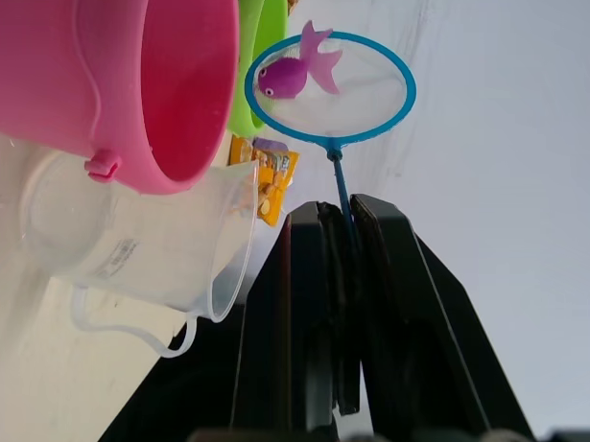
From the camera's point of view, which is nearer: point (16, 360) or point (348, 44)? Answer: point (348, 44)
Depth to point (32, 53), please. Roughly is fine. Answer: 10 cm
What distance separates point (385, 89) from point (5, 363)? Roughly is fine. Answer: 26 cm
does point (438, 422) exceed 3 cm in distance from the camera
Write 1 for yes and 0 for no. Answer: 1
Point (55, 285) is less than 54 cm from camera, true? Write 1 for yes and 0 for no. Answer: 1
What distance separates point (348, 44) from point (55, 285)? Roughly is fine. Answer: 22 cm
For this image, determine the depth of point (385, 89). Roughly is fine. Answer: 17 cm
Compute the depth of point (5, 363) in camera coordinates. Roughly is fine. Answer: 21 cm
